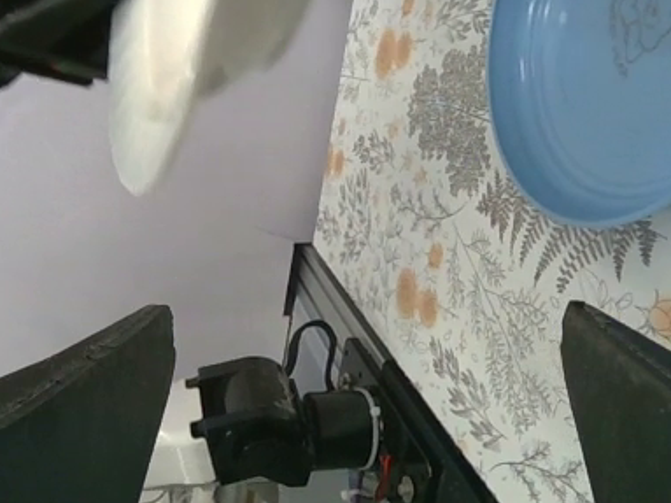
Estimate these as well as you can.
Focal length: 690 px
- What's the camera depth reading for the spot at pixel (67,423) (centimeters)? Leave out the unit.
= 10.0
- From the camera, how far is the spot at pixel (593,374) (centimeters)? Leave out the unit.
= 12.6
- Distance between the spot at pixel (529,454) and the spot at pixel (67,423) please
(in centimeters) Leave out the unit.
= 32.3
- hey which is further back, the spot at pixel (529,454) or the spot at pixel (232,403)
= spot at pixel (232,403)
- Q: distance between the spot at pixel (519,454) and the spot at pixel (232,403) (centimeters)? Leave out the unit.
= 21.9
